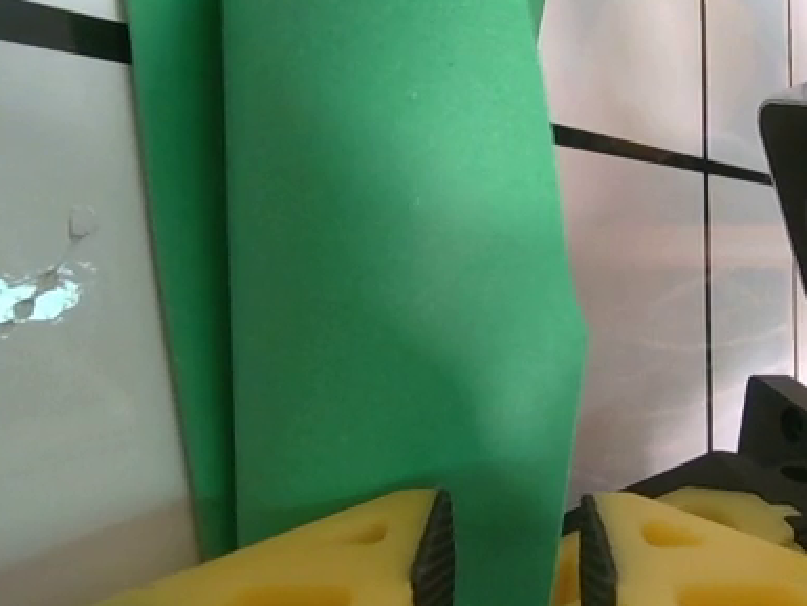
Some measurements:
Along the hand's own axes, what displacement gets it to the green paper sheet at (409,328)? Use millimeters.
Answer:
Go 12 millimeters to the left, 23 millimeters up and 6 millimeters forward.
